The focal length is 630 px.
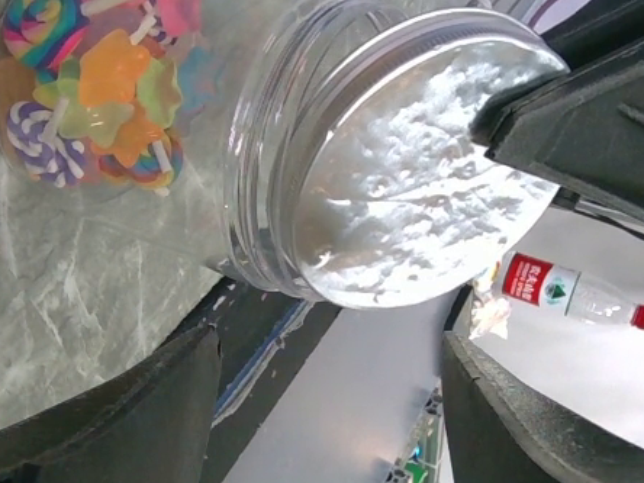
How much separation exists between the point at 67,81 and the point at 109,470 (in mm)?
116

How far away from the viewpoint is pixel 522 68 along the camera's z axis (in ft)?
0.468

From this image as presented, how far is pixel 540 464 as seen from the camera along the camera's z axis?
70 mm

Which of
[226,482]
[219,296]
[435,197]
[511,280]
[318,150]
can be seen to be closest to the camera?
[318,150]

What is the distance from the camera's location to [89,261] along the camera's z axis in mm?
234

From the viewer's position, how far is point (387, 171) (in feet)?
0.470

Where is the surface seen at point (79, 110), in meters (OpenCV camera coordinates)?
(-0.063, -0.034, 0.166)

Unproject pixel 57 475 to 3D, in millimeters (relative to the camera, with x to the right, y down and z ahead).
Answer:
(-30, 26, 70)

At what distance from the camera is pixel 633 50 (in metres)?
0.148

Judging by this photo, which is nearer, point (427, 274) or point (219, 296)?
point (427, 274)

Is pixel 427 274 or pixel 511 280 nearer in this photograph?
pixel 427 274

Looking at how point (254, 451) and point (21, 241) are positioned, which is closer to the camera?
point (21, 241)

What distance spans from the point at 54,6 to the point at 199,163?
6.6cm

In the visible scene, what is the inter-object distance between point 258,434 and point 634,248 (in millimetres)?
648

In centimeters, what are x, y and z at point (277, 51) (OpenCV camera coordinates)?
(-1.0, -4.3, 14.5)

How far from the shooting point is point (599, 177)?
0.165 metres

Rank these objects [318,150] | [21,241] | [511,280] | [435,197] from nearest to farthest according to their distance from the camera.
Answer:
[318,150] → [435,197] → [21,241] → [511,280]

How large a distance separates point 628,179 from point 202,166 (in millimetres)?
115

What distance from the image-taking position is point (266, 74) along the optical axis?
14.3 cm

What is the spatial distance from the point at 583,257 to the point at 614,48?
762mm

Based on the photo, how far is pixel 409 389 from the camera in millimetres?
722

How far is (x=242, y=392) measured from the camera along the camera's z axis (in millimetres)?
357

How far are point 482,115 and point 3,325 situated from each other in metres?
0.166
